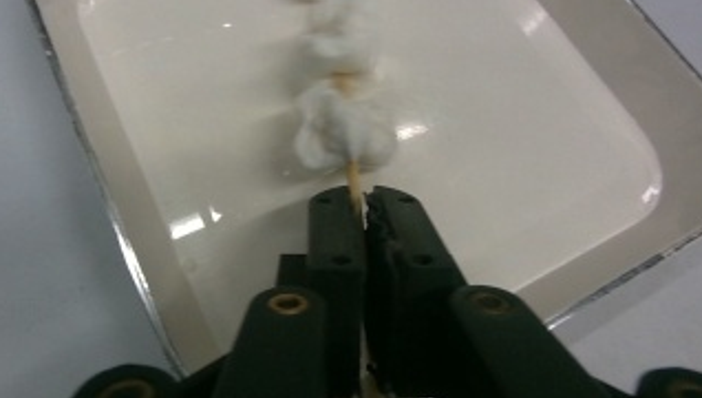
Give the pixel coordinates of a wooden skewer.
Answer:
[356,182]

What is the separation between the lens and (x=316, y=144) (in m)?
0.10

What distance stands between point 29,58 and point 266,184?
0.241ft

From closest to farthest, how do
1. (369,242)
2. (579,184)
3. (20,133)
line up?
(369,242)
(20,133)
(579,184)

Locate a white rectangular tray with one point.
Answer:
(687, 113)

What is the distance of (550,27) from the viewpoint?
157 mm

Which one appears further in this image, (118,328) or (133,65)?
(133,65)

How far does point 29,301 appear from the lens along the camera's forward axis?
0.10m

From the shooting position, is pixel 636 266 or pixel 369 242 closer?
pixel 369 242

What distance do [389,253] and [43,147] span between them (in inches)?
3.62

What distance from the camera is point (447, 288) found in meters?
0.08

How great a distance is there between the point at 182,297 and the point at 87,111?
52 mm

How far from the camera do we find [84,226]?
0.354ft

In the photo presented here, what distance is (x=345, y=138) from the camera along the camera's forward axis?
98 millimetres

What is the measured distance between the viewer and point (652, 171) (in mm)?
141

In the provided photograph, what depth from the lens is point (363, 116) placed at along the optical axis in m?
0.10

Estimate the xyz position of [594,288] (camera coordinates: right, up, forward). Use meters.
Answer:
(0.062, -0.023, 0.126)

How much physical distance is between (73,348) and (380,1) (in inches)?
5.03

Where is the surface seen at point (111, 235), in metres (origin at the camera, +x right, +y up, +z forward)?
(-0.056, -0.009, 0.108)
